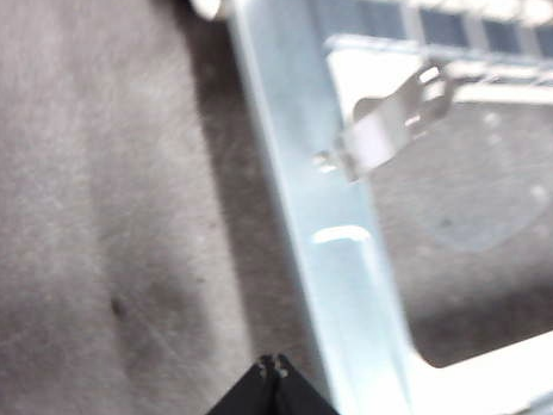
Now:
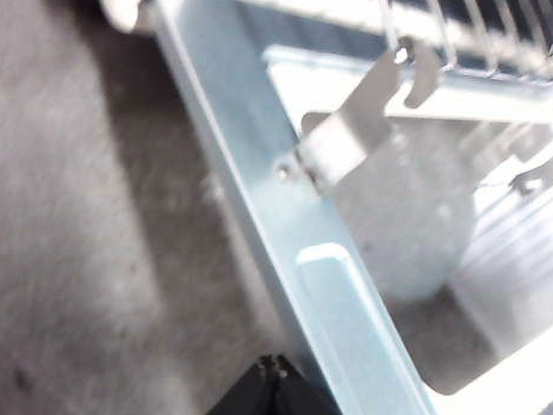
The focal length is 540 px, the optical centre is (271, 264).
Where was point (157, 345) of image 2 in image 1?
[230, 292]
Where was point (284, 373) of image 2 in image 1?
on the gripper
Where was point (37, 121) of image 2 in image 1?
[139, 97]
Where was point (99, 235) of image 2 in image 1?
[185, 195]
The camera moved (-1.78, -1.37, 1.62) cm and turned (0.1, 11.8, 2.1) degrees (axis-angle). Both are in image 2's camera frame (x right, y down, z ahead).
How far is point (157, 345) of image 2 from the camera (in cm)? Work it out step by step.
Match in image 1: (230, 292)
Lens distortion: small
With the camera's turn undone = (230, 292) rotated by (-0.1, -11.8, -2.1) degrees = (116, 298)
Parallax in y = 298 - 345 = -47 px
Pixels from centre = 298 - 264 = 34 px
Depth = (focal length * move down - pixels from centre * move ahead) / parallax = (540 * (-1.37) - 34 * 1.62) / (-47) = (-739.8 - 55.08) / (-47) = -794.88 / (-47) = 16.9 cm
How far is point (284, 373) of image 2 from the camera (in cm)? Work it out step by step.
Match in image 1: it moves with the camera, so can't triangulate
Depth by eye ≈ 11.6 cm
